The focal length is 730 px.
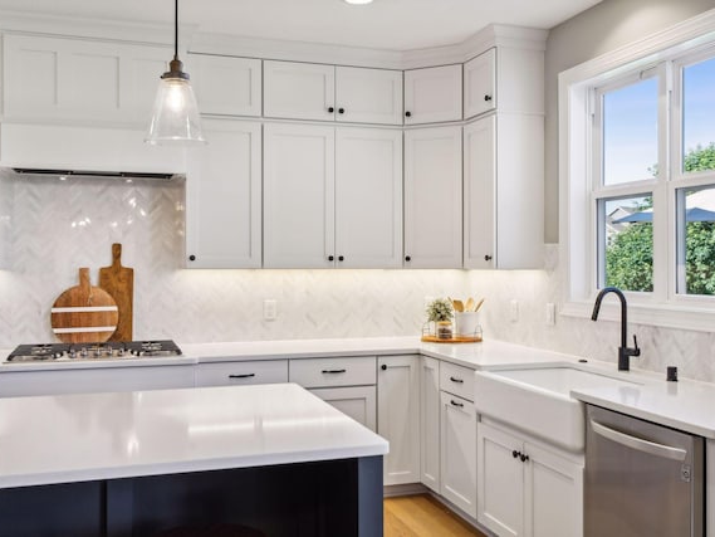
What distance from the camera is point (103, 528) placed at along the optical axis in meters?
1.87

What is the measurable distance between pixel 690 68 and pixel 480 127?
47.9 inches

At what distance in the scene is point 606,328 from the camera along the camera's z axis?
3.55 metres

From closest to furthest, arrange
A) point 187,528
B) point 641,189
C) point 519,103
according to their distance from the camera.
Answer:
point 187,528
point 641,189
point 519,103

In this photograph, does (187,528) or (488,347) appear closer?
(187,528)

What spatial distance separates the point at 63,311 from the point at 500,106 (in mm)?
2692

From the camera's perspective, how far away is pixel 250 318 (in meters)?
4.48

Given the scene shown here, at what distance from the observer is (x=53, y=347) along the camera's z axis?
3852mm

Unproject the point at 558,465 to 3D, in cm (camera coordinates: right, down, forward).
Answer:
(79, 78, 288)

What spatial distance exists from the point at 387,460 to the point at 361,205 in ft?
4.90

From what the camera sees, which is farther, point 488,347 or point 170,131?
point 488,347

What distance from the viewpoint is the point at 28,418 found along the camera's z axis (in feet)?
7.25

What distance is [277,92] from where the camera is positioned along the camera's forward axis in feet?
13.8

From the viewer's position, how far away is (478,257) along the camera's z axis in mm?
4125

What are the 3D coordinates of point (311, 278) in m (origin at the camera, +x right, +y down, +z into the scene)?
(-0.29, 0.06, 4.61)

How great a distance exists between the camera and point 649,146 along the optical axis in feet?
11.1

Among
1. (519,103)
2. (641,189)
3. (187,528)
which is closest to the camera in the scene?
(187,528)

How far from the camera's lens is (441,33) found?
4.10m

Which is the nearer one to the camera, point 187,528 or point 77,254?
point 187,528

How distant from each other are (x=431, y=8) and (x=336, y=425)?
2.41m

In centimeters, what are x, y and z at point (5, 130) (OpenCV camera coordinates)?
(-177, -70, 367)

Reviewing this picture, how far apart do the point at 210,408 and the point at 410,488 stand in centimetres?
220

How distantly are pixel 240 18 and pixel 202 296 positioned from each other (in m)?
1.61
